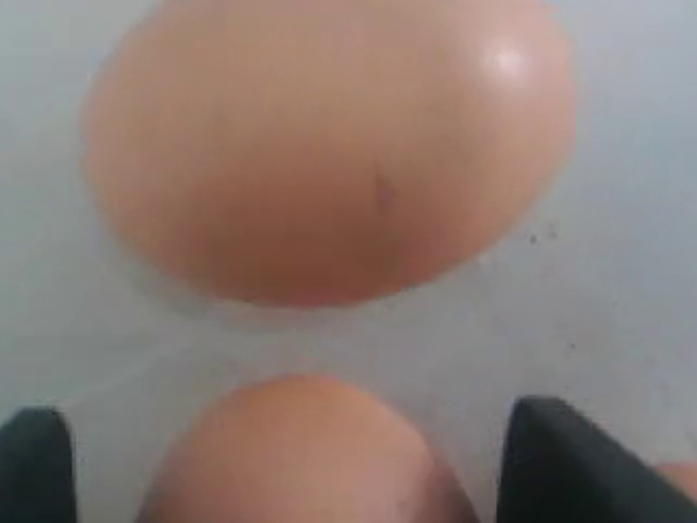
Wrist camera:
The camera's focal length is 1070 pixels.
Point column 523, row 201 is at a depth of 0.12 metres.
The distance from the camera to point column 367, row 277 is 0.11 metres.
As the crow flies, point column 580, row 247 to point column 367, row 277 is 0.05 metres.
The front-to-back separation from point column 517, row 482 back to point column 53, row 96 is 0.03 metres.
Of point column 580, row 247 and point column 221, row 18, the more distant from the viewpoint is point column 580, row 247.
